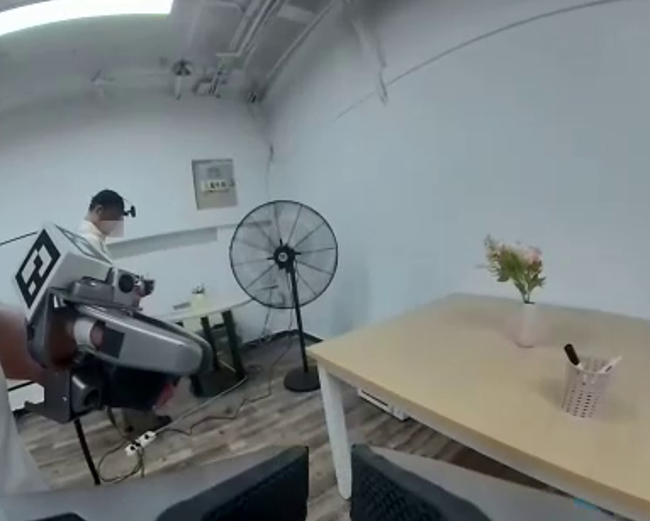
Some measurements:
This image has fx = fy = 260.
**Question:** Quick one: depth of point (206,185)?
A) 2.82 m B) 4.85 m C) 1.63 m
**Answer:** A)

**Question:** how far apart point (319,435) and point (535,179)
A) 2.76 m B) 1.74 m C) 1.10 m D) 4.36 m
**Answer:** B)

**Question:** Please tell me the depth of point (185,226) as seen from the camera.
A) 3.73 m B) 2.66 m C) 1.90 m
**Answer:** B)

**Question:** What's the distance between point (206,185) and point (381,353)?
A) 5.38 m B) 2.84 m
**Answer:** B)

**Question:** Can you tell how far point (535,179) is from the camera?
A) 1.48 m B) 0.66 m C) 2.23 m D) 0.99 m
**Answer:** D)

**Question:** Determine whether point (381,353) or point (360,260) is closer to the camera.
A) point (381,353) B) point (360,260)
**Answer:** A)

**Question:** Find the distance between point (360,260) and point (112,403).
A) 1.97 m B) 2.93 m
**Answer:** A)

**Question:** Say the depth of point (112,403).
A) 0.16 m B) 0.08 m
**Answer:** A)

